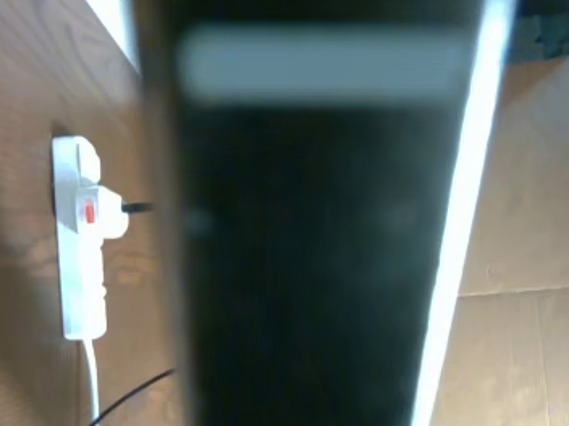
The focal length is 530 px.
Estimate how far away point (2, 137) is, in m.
0.440
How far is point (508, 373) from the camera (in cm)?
93.0
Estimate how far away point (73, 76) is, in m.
0.600
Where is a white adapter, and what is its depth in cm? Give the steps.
Position in the image: (89, 205)
Endpoints: (86, 139), (100, 336)
Span in pixels = √((100 − 86)² + (336 − 139)²) = 197 px
Real span ≈ 20.6 cm
Depth = focal length × real span / span in pixels = 530 × 20.6 / 197 = 55.4 cm
